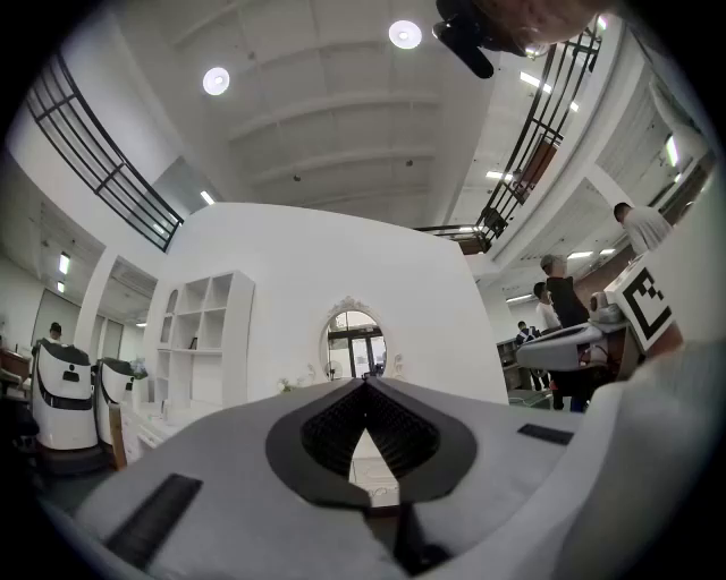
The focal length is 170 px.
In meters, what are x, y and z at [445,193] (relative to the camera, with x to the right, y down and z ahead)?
(2.638, -3.142, 4.762)

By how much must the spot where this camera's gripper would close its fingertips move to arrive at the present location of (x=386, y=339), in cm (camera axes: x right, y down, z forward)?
(14.9, 28.0, 102.3)

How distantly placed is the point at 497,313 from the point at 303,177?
6.25 metres

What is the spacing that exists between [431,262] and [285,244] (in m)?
1.40

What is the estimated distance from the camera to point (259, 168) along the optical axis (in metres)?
3.52

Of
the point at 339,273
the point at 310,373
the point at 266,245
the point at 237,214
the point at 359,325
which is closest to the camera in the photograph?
the point at 310,373

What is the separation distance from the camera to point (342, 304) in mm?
1237

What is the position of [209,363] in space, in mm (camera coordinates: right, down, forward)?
(-1241, 588, 1043)

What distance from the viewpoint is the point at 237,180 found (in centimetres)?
356.5

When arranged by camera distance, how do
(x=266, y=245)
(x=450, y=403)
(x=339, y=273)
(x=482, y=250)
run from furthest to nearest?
1. (x=482, y=250)
2. (x=266, y=245)
3. (x=339, y=273)
4. (x=450, y=403)

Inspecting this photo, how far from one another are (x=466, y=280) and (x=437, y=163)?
4.55 meters

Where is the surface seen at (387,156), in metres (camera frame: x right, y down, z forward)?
(0.642, -3.550, 3.833)

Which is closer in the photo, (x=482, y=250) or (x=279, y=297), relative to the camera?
(x=279, y=297)

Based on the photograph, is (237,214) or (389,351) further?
(237,214)

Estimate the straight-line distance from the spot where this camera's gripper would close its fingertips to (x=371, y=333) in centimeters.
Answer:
112.7

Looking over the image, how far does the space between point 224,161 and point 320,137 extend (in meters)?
2.48

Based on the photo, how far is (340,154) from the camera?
3673mm

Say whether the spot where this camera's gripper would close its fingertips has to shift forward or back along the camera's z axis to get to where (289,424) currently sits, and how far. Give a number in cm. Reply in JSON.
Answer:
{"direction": "back", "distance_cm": 5.9}

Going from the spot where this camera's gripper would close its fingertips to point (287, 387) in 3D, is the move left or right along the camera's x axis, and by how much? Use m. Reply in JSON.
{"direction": "left", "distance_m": 0.496}

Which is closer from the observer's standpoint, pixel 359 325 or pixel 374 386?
pixel 374 386

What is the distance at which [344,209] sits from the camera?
17.001ft

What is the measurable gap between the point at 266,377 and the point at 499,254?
4.45 meters

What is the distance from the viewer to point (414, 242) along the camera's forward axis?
1.49 metres

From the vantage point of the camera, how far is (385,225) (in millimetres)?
1602

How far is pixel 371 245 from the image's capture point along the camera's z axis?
4.938ft

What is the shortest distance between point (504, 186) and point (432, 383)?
4026 mm

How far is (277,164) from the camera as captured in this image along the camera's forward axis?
141.16 inches
